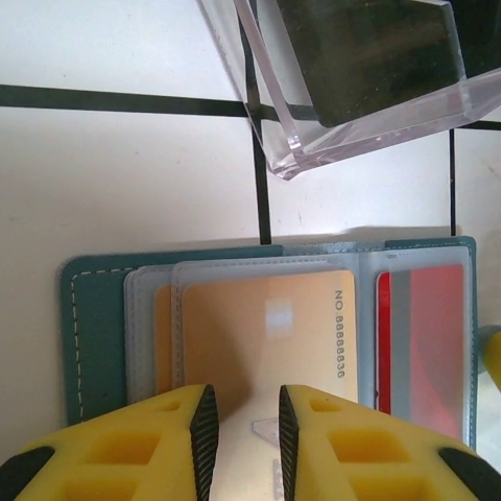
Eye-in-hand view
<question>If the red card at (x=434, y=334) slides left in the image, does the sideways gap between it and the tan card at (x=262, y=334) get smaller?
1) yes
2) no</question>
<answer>1</answer>
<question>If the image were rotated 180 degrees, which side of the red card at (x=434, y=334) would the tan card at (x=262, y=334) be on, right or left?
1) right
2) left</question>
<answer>1</answer>
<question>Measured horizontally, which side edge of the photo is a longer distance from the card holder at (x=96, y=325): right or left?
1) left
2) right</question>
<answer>2</answer>
